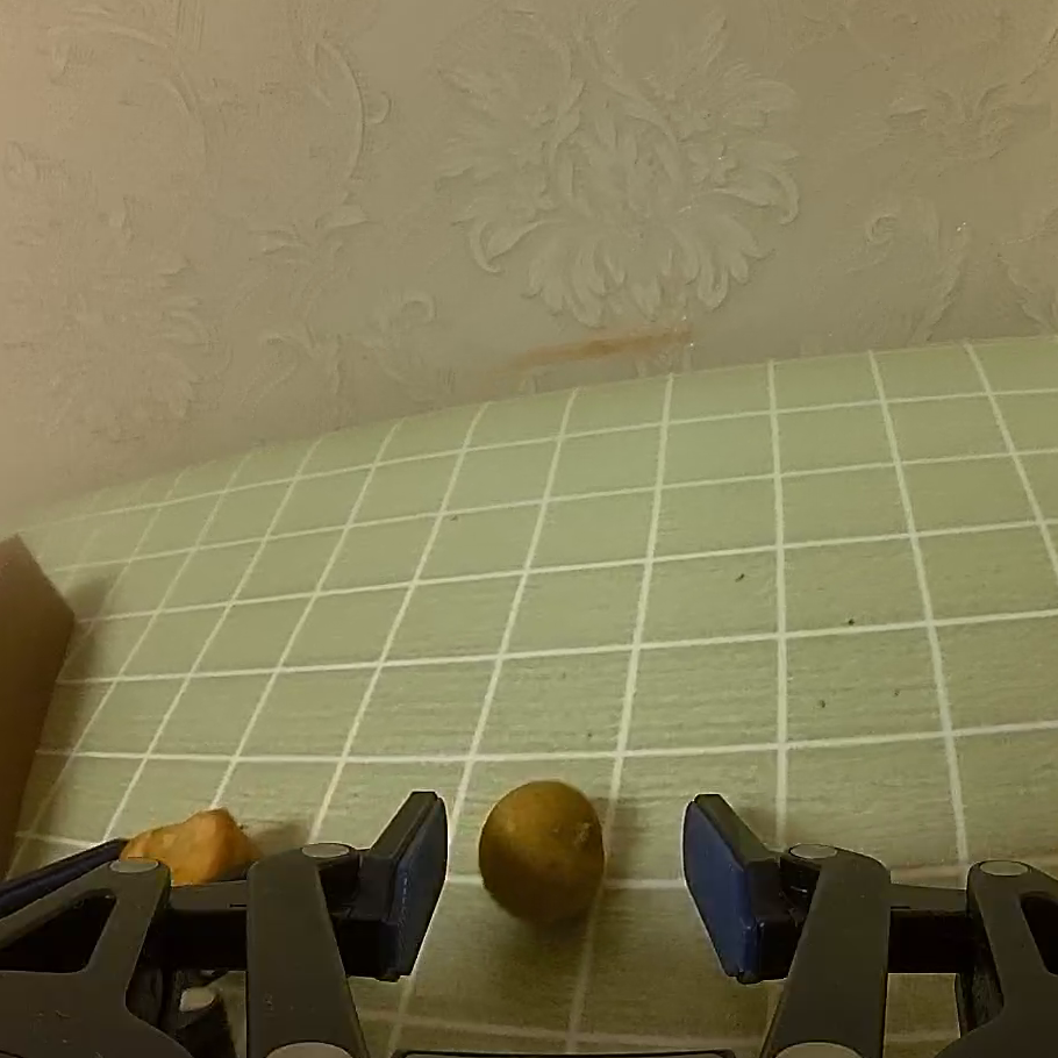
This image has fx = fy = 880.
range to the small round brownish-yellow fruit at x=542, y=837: 0.16 m
